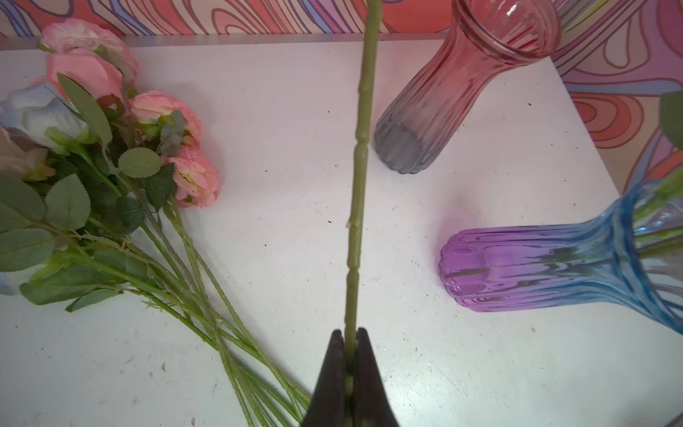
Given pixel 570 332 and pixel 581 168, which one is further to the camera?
pixel 581 168

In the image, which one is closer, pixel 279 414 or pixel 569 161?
pixel 279 414

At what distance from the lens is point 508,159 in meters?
0.438

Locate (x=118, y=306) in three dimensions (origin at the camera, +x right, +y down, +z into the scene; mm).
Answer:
(-253, 101, 267)

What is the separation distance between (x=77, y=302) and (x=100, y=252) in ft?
0.180

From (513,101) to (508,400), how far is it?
48.6cm

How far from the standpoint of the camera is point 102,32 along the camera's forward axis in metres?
0.293

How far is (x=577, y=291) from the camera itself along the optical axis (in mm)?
203

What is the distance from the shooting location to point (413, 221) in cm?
36.7

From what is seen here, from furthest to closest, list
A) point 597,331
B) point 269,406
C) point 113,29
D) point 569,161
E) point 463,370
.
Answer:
point 569,161 → point 597,331 → point 113,29 → point 463,370 → point 269,406

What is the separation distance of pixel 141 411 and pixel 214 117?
33.5 cm

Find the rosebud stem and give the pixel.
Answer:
(357, 184)

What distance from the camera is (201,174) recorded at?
0.273 meters

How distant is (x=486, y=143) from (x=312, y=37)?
36.5 centimetres

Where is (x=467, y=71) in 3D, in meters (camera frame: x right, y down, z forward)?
(0.114, -0.119, 0.220)

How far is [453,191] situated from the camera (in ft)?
1.299

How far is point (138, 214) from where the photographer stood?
250 millimetres

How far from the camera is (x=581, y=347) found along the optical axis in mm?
371
